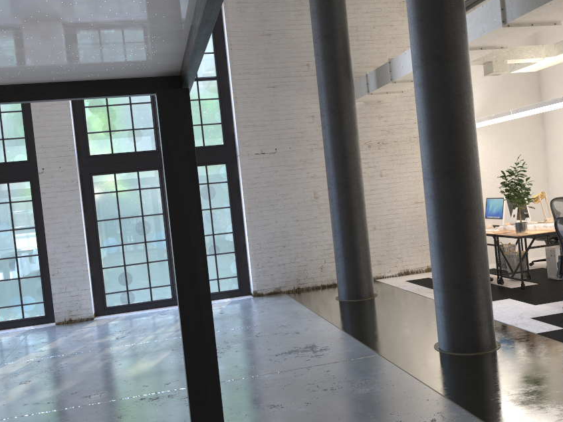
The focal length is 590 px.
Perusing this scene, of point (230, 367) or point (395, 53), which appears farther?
point (395, 53)

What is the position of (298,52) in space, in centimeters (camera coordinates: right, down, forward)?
(28, -260, 963)

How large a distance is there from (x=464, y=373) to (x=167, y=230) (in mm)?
5781

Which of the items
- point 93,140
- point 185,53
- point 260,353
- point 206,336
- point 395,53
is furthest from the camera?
point 395,53

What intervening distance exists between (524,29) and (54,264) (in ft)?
23.1

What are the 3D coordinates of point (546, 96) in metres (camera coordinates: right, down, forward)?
(4.73, -2.05, 10.47)

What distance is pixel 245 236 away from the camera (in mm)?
9668

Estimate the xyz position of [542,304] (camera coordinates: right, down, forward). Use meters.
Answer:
(3.09, 1.11, 6.98)

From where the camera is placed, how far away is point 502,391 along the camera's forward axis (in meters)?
4.39

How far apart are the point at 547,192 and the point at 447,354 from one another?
21.0ft

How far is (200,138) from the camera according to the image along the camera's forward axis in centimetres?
961

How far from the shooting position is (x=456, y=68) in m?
5.30

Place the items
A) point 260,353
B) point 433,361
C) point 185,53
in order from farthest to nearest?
point 260,353 > point 433,361 > point 185,53

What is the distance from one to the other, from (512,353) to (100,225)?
21.1 feet

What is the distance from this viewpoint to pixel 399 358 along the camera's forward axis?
546 centimetres

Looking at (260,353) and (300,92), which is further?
(300,92)

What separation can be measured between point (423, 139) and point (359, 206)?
117 inches

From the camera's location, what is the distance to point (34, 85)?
2.82m

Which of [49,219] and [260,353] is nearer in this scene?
[260,353]

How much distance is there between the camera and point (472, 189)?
535 cm

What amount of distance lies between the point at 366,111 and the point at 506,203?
121 inches

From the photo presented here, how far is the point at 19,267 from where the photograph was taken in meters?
9.03

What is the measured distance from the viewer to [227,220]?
972 cm
